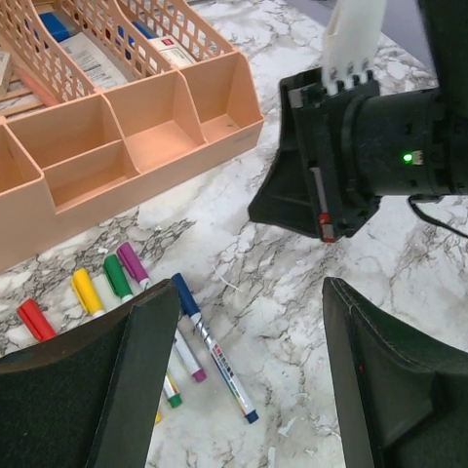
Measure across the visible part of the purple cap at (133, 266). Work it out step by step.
Physical size ≈ 3.7 cm
Opposite edges: (121, 246), (142, 280)
Apparent size = √((142 - 121)² + (280 - 246)²) = 40 px
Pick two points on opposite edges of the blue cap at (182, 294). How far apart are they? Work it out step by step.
Physical size ≈ 4.0 cm
Opposite edges: (173, 275), (193, 314)
Apparent size = √((193 - 173)² + (314 - 275)²) = 44 px
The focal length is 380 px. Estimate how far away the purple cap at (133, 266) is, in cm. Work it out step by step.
Depth = focal length × physical size / apparent size = 380 × 3.7 / 40 = 35.1 cm
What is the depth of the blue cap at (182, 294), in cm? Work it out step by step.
Depth = focal length × physical size / apparent size = 380 × 4.0 / 44 = 34.5 cm
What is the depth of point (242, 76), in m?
0.427
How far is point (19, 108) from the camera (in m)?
0.401
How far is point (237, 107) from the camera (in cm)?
46.0
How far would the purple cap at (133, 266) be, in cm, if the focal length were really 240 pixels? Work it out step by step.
Depth = focal length × physical size / apparent size = 240 × 3.7 / 40 = 22.2 cm
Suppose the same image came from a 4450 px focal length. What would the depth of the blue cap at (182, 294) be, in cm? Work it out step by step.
Depth = focal length × physical size / apparent size = 4450 × 4.0 / 44 = 404.5 cm
